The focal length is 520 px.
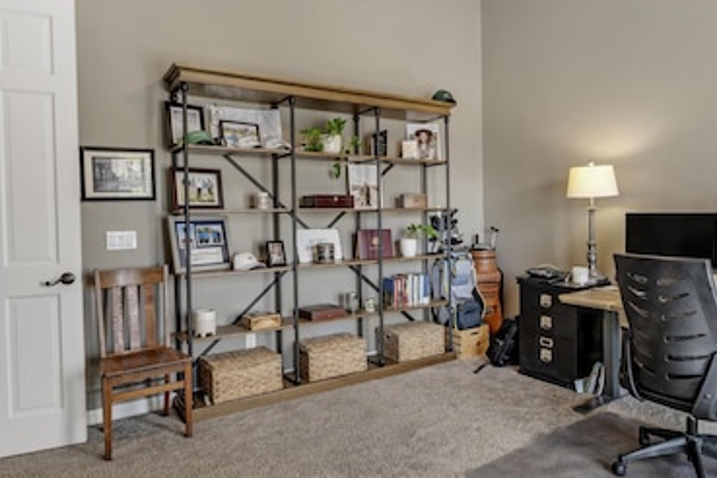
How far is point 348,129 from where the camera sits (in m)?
4.33

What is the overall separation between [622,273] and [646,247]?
1.11 m

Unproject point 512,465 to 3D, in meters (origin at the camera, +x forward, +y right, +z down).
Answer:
(2.59, 0.79, 1.14)

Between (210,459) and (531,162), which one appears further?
(531,162)

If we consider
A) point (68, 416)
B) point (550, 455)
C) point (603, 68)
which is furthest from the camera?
point (603, 68)

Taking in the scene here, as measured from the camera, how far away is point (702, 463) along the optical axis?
7.58ft

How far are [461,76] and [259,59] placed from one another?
2.03 metres

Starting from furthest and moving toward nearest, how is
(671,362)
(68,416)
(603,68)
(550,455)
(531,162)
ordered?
(531,162) → (603,68) → (68,416) → (550,455) → (671,362)

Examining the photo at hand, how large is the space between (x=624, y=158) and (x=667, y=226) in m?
0.80

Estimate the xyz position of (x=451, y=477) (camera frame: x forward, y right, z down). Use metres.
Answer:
(2.52, 0.47, 1.15)

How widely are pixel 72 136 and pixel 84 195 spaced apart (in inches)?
17.4

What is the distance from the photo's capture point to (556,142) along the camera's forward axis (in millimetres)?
4303

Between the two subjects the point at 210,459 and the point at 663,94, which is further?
the point at 663,94

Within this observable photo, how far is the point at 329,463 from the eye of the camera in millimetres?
2744

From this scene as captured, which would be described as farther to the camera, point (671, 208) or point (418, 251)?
point (418, 251)

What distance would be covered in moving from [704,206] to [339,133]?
2678 millimetres

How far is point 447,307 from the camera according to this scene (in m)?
4.45

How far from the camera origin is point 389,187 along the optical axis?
4552 mm

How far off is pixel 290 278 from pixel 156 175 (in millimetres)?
1184

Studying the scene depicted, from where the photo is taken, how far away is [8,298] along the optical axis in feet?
9.94

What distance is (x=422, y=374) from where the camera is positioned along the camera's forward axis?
407cm

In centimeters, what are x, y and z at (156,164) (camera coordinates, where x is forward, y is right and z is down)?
(362, -131, -51)

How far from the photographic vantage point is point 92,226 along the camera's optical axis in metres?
3.46
